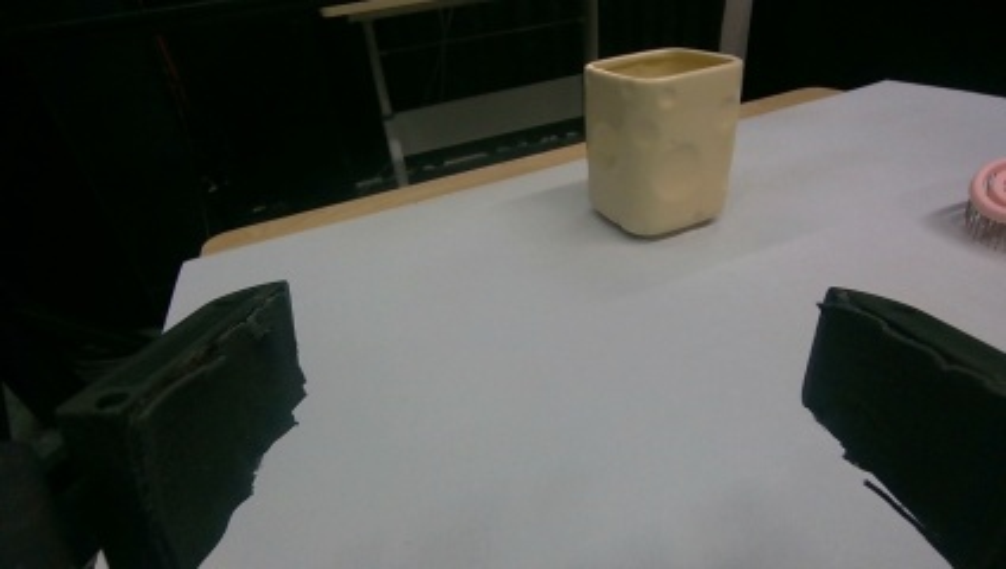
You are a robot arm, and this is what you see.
Does hugging the right side of the frame give more or less clearance from the cup than hugging the left side?

less

Would turning the camera to the left make the cup drift toward the edge of the frame?

yes

